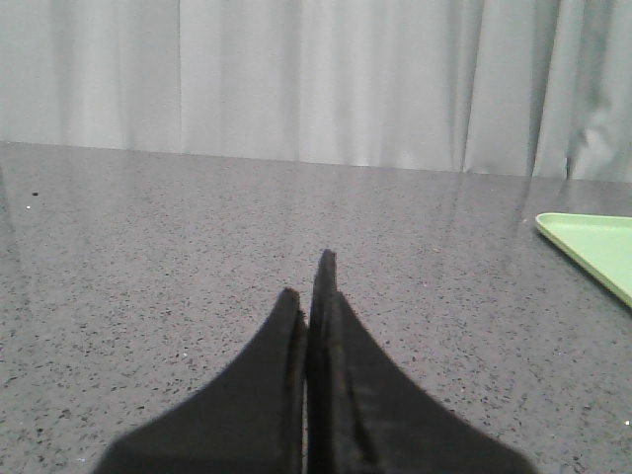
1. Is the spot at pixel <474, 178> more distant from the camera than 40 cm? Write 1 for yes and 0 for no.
1
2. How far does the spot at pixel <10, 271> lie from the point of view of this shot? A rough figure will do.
36 cm
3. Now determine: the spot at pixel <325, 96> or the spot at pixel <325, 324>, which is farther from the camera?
The spot at pixel <325, 96>
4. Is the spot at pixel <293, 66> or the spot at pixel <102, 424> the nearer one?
The spot at pixel <102, 424>
